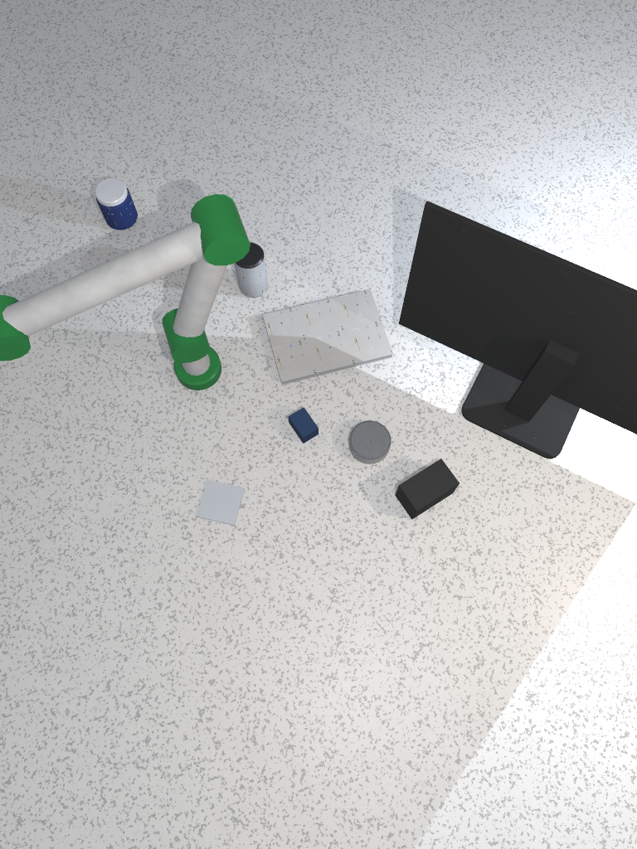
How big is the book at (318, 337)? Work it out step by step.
Real size ~ 24.9 cm
Opposite edges: (272, 349), (382, 322)
Apparent size = sqrt((382 - 272)**2 + (349 - 322)**2) = 113 px
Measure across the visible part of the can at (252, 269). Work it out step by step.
Real size ~ 6.4 cm
Opposite edges: (236, 272), (266, 268)
Apparent size = sqrt((266 - 236)**2 + (272 - 268)**2) = 30 px
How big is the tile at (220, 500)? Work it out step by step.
Real size ~ 7.8 cm
Opposite edges: (215, 521), (225, 483)
Apparent size = sqrt((225 - 215)**2 + (521 - 483)**2) = 39 px
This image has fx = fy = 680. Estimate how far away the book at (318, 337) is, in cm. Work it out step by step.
Depth = focal length * real size / apparent size = 680 * 24.9 / 113 = 149.8 cm
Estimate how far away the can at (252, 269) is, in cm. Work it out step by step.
Depth = focal length * real size / apparent size = 680 * 6.4 / 30 = 145.1 cm
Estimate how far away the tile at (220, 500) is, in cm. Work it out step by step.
Depth = focal length * real size / apparent size = 680 * 7.8 / 39 = 136.0 cm
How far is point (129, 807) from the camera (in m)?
1.170
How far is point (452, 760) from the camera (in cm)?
119.6
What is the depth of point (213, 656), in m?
1.259
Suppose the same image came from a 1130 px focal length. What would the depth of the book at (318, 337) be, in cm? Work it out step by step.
Depth = focal length * real size / apparent size = 1130 * 24.9 / 113 = 249.0 cm
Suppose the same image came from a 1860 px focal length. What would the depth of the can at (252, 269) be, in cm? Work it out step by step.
Depth = focal length * real size / apparent size = 1860 * 6.4 / 30 = 396.8 cm
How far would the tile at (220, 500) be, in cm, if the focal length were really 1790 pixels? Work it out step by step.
Depth = focal length * real size / apparent size = 1790 * 7.8 / 39 = 358.0 cm
